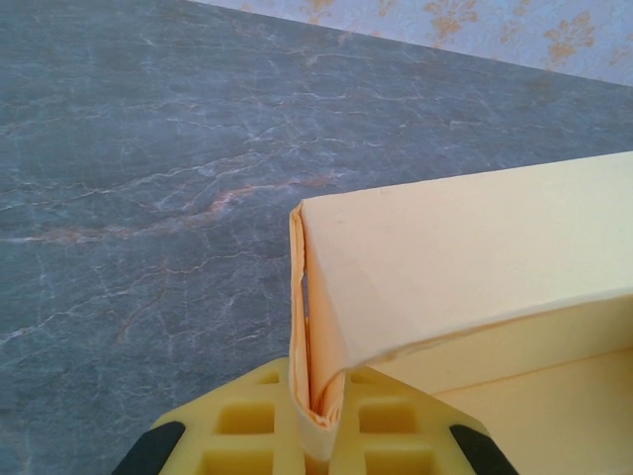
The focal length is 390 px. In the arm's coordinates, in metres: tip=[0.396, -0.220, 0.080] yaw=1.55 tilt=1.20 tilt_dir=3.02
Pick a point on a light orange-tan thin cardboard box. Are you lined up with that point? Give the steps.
Light orange-tan thin cardboard box: at (480, 287)
Going straight down, the gripper lands at: (316, 382)
Gap right in the image ≈ 0.023 m
Gap up in the image ≈ 0.006 m
Image right, in the arm's axes = (cos(yaw), sin(yaw)) = (cos(1.55), sin(1.55)) = (0.021, 1.000)
Image up, in the arm's axes = (-sin(yaw), cos(yaw)) = (-1.000, 0.021)
Move = gap right × image right + gap up × image up = 0.023 × (0.021, 1.000) + 0.006 × (-1.000, 0.021) = (-0.006, 0.023) m
Goal = tip + move = (0.396, -0.220) + (-0.006, 0.023) = (0.390, -0.197) m
Distance to move = √((-0.006)² + 0.023²) = 0.024 m
Lined up (within 0.02 m)? 0.024 ≥ 0.02, so no
